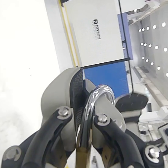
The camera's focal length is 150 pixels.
Range to the surface at (102, 83)?
Answer: 344 centimeters.
Estimate the distance from the camera to the surface at (115, 31).
Answer: 298 centimeters.
What distance separates the surface at (102, 83) from the surface at (117, 73)?
Answer: 43 centimeters.
How far back from the lens is the surface at (117, 73)?
Answer: 328 centimeters.
